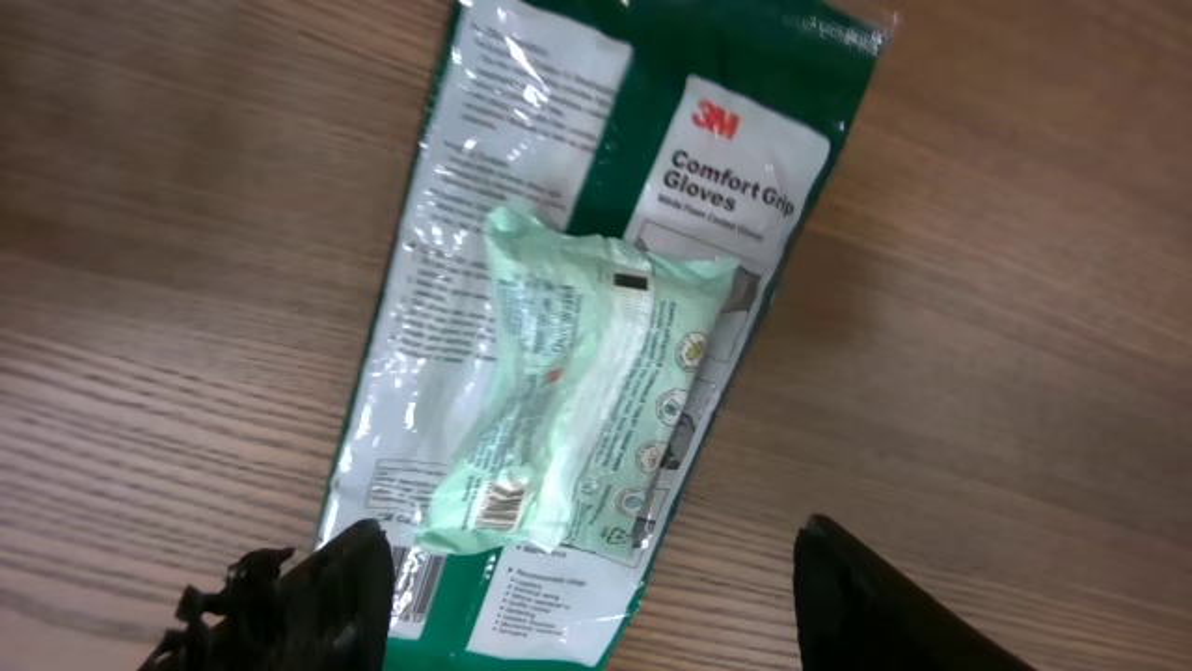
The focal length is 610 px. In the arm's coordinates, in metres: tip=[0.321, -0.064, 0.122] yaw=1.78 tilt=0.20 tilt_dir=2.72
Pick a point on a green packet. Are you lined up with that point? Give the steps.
Green packet: pixel (643, 118)
Going straight down, the gripper lands at: (561, 365)
Error right in the image ≈ 0.028 m
Error up in the image ≈ 0.071 m
Image right, in the arm's axes = (cos(yaw), sin(yaw)) = (cos(1.78), sin(1.78)) = (-0.208, 0.978)
Image up, in the arm's axes = (-sin(yaw), cos(yaw)) = (-0.978, -0.208)
Move = error right × image right + error up × image up = 0.028 × (-0.208, 0.978) + 0.071 × (-0.978, -0.208) = (-0.075, 0.013) m
Target = tip + move = (0.321, -0.064) + (-0.075, 0.013) = (0.246, -0.051) m
Length of the move = √((-0.075)² + 0.013²) = 0.076 m
Lined up (within 0.02 m)? 0.076 ≥ 0.02, so no
